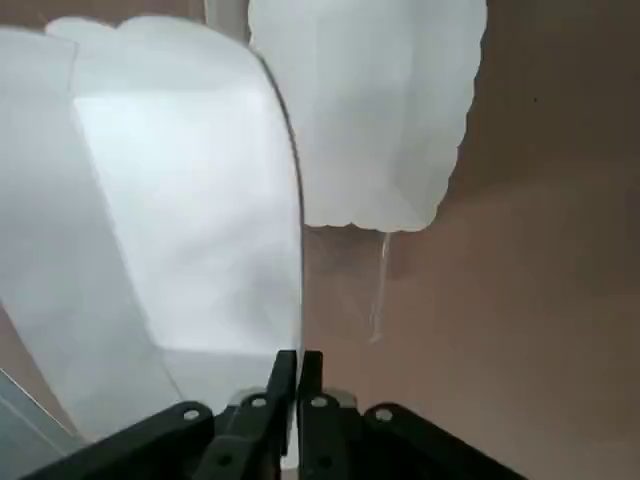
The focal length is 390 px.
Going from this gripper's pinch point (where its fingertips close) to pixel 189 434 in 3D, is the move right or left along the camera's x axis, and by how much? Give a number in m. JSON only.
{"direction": "left", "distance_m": 0.026}

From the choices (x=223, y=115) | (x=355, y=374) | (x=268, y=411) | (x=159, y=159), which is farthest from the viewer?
(x=355, y=374)

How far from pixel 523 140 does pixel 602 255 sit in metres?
0.111

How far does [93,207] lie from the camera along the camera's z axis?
189 mm

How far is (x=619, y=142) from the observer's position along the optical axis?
0.256 m

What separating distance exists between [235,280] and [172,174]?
0.189ft

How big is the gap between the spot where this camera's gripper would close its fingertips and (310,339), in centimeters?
23.1

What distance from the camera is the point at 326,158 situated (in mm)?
210

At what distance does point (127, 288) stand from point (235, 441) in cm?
15.8

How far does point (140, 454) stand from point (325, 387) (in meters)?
0.339

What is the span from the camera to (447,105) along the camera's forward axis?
16.5 centimetres

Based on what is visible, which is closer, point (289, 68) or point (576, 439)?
point (289, 68)

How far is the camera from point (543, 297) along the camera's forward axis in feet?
1.034

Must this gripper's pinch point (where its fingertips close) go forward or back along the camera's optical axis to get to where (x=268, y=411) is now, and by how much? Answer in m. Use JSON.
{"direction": "back", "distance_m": 0.050}

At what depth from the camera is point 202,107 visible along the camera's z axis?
5.99 inches

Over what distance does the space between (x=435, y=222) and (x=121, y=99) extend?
230 millimetres

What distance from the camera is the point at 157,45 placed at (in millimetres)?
135

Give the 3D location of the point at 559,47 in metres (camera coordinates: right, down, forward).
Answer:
(0.148, -0.124, 0.240)

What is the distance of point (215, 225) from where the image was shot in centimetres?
17.9

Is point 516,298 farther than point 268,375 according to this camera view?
Yes

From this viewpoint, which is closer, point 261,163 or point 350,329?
point 261,163

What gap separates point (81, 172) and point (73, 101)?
3.2cm

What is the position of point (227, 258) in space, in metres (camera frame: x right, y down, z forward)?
(-0.045, 0.006, 0.186)

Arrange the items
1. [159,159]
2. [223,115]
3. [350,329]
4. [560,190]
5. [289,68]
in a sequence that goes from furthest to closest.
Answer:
[350,329] → [560,190] → [289,68] → [159,159] → [223,115]

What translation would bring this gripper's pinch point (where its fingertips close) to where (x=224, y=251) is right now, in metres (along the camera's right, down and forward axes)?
(-0.038, -0.048, 0.028)

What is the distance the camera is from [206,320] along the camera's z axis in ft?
0.685

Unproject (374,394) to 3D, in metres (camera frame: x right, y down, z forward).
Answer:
(0.054, 0.154, 0.399)
